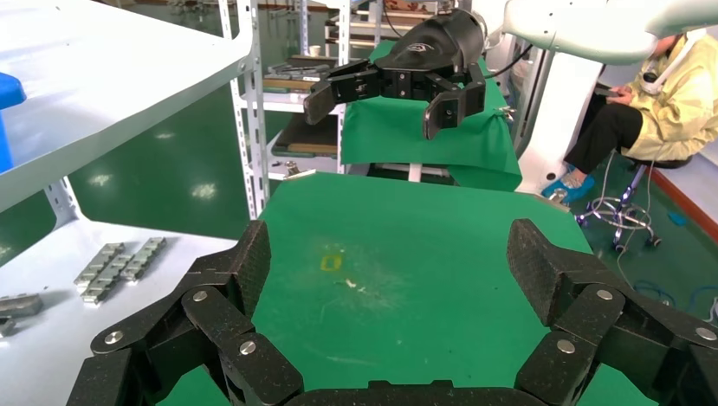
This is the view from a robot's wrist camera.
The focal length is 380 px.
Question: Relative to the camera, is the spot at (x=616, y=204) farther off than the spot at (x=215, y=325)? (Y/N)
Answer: Y

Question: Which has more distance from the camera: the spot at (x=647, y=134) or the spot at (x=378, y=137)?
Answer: the spot at (x=647, y=134)

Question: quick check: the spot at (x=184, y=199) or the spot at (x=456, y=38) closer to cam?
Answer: the spot at (x=456, y=38)

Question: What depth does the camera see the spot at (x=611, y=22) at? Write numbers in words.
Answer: forty-eight centimetres

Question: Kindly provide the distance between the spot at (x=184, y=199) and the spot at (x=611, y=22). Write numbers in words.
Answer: two hundred two centimetres

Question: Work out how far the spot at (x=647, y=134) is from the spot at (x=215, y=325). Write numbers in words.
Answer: two hundred five centimetres

